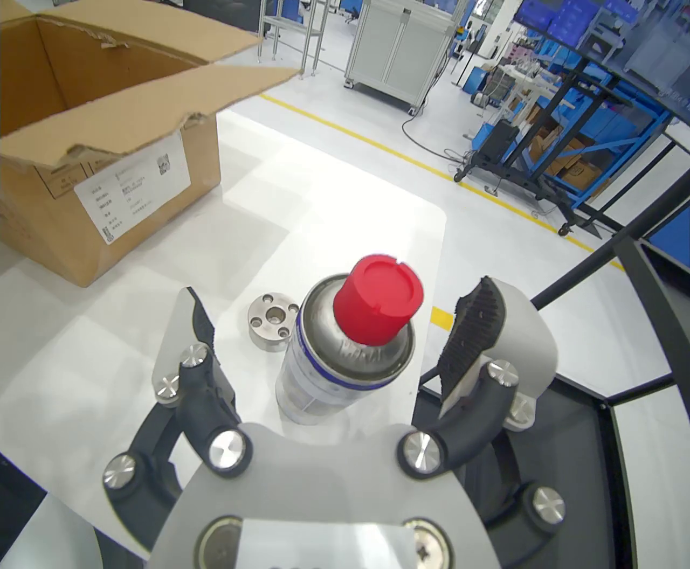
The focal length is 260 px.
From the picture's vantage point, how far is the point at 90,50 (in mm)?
296

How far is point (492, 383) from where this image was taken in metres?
0.068

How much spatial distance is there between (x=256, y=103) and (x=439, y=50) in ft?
6.454

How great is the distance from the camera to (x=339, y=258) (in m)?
0.367

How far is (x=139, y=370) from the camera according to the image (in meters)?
0.230

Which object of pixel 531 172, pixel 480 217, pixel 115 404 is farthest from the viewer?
pixel 531 172

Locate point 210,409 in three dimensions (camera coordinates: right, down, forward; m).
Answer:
(-0.034, 0.036, 0.069)

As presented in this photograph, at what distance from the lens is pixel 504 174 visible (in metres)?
2.154

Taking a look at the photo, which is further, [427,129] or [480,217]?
[427,129]

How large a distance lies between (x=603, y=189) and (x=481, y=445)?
3.553 meters

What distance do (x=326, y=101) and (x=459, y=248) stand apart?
6.529 ft

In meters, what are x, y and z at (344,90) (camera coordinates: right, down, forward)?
(0.101, -2.091, 2.804)

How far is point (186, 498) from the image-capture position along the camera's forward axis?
0.162ft

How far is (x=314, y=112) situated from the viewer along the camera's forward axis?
7.250 ft

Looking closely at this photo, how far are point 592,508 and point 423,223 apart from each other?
63.4 centimetres

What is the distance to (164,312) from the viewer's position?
26.7 cm

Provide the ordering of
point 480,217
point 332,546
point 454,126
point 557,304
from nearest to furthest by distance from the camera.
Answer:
point 332,546 → point 557,304 → point 480,217 → point 454,126

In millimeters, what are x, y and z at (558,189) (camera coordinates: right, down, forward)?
(1977, -780, 2144)

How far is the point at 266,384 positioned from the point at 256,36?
1.489 feet

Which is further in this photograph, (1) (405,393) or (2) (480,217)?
(2) (480,217)

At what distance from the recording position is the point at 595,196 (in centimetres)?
234.7

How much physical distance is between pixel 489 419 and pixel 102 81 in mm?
541

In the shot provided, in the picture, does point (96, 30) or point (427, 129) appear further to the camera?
point (427, 129)
